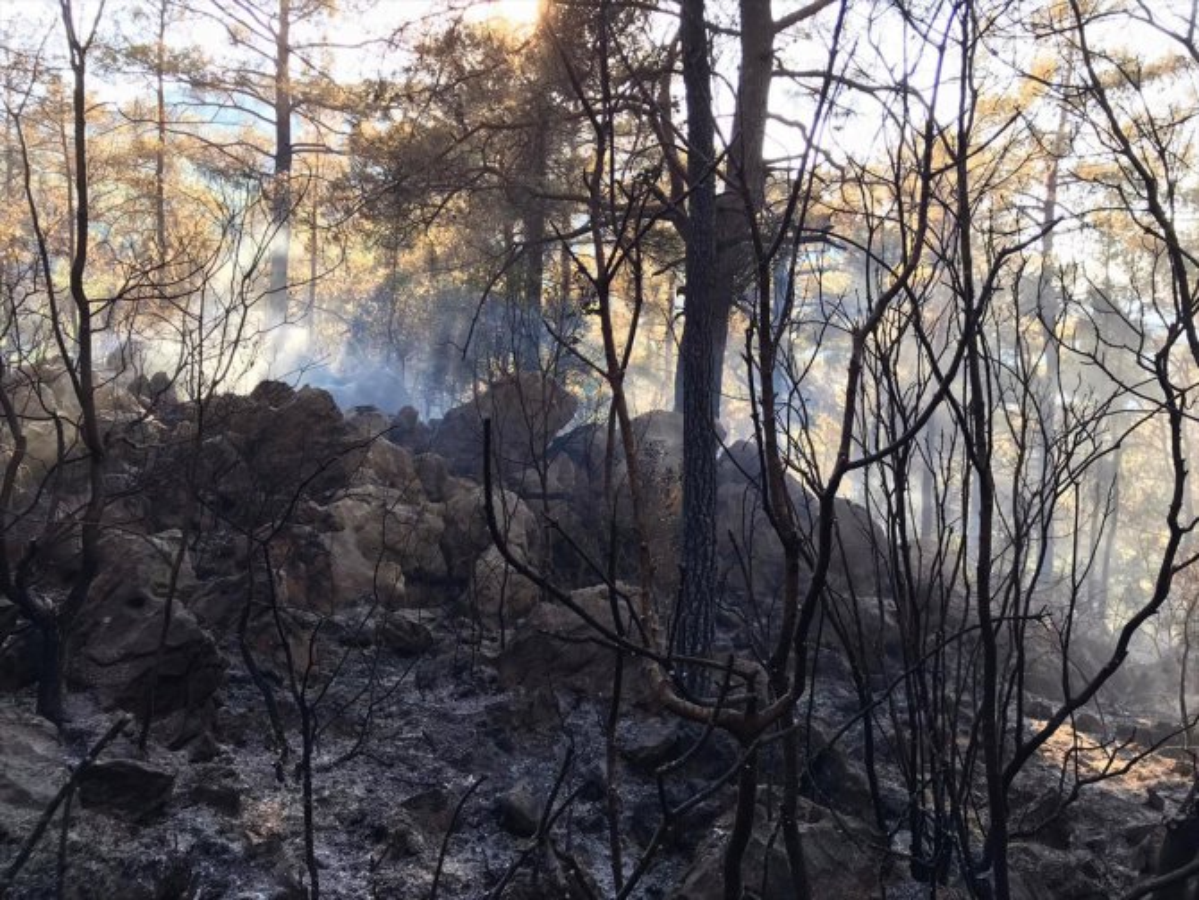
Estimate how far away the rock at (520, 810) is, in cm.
340.4
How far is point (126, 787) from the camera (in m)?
2.820
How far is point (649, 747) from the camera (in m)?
4.109
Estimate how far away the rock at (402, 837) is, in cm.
305.9
